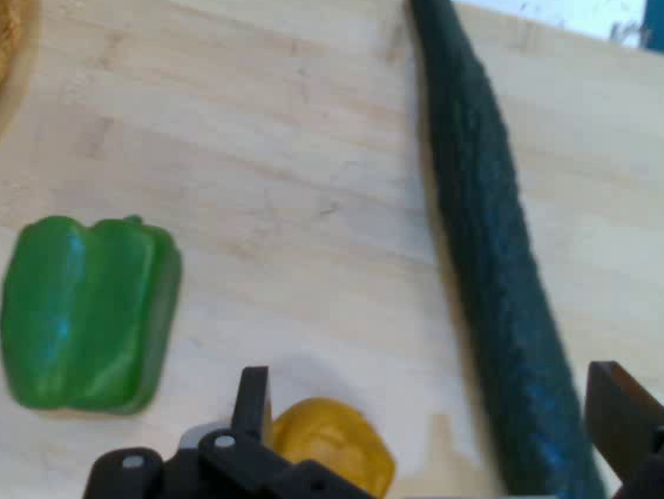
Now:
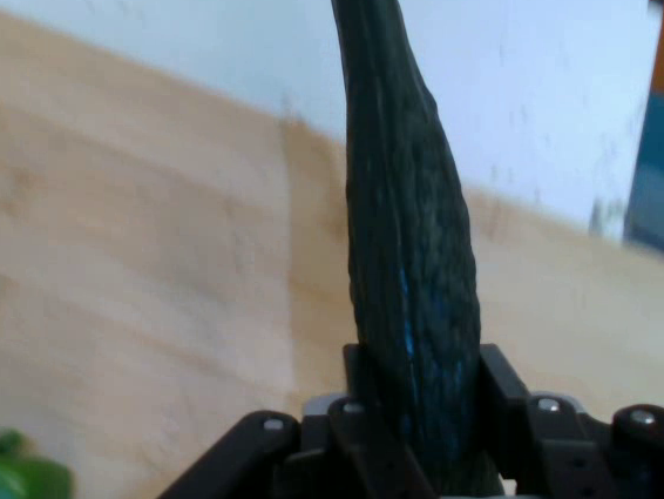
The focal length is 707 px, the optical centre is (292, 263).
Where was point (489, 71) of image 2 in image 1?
out of view
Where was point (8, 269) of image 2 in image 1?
[110, 111]
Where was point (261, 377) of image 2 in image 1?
[329, 183]
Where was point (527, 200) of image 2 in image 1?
[553, 24]
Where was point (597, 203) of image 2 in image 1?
[615, 26]
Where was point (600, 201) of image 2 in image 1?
[617, 24]
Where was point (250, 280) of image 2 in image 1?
[315, 105]
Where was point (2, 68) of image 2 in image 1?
out of view
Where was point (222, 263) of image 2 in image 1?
[289, 94]
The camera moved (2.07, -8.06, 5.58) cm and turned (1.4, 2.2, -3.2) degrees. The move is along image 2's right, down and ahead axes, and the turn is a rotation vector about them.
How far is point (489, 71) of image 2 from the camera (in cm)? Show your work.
Same point in image 1: out of view, so can't triangulate
Depth by eye ~ 35.6 cm
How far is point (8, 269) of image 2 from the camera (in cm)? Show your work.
Same point in image 1: (110, 111)
Lens distortion: small
With the camera's turn undone = (110, 111) rotated by (-1.4, -2.2, 3.2) degrees = (90, 117)
Shift in y = 117 - 269 = -152 px
Pixels from centre = 117 - 263 = -146 px
Depth = (focal length * move down - pixels from centre * move ahead) / shift = (707 * (-8.06) - (-146) * 5.58) / (-152) = (-5698.42 - (-814.68)) / (-152) = -4883.74 / (-152) = 32.1 cm
